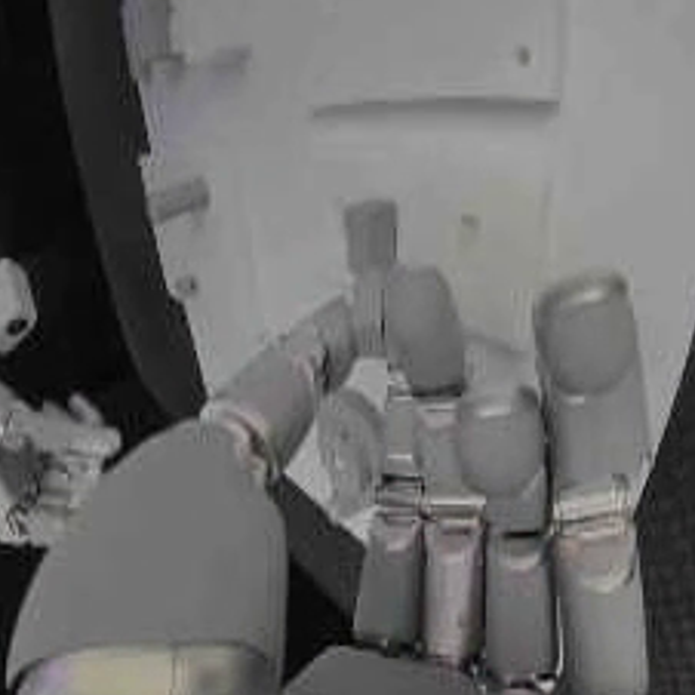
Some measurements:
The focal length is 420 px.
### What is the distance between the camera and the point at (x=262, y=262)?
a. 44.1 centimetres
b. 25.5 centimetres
b

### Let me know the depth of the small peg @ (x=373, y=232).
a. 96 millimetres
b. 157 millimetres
b

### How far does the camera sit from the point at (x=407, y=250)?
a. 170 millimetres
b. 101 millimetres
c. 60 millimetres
a

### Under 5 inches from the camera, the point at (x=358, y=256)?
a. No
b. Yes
a

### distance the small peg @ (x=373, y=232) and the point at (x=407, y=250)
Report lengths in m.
0.019 metres.

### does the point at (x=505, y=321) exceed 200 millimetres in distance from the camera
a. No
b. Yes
a

